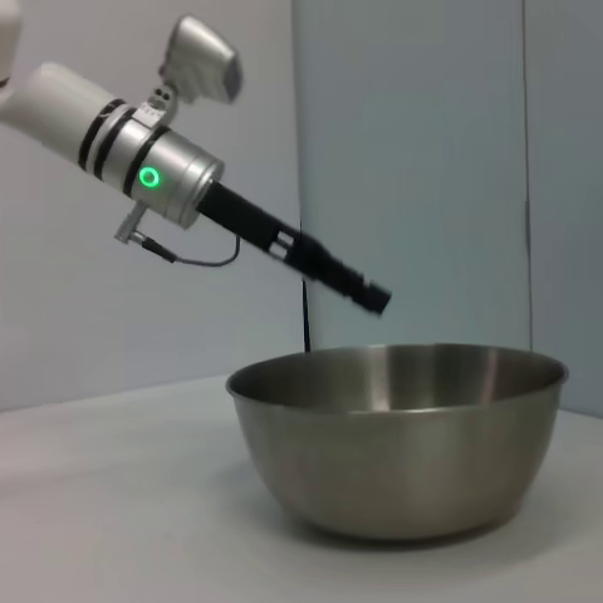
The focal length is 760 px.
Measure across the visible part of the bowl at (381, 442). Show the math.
True size ≈ 17.8 cm
Opposite edges: (248, 446), (549, 439)
Size in the image = √((549 - 248)² + (446 - 439)²) = 301 px
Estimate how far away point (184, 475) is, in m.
0.58
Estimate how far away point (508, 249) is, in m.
0.75
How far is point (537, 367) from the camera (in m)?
0.51
